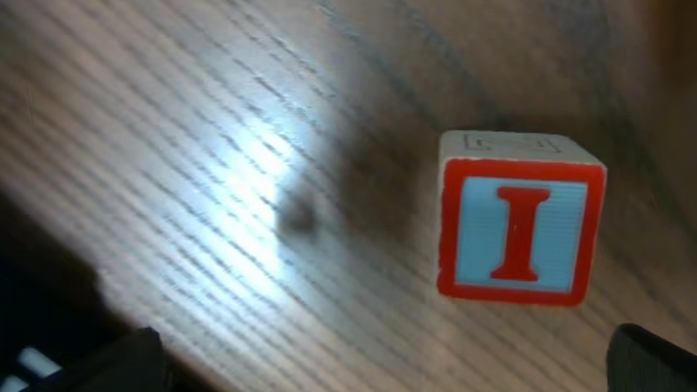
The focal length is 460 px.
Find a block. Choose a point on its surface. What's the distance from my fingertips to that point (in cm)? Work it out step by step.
Where the fingertips would meet: pixel (378, 362), depth ≈ 9.5 cm
Block: pixel (521, 181), depth ≈ 8.4 cm
Forward = object depth - fingertip depth = 8.4 - 9.5 = -1.1 cm
Right of the fingertips ≈ 2.6 cm
Down from the fingertips ≈ -3.7 cm
Straight-line distance = √(forward² + right² + down²) = √((-1.1)² + 2.6² + (-3.7)²) = 4.7 cm
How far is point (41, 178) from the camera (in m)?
0.131
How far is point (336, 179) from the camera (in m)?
0.120
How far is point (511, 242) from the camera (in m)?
0.087
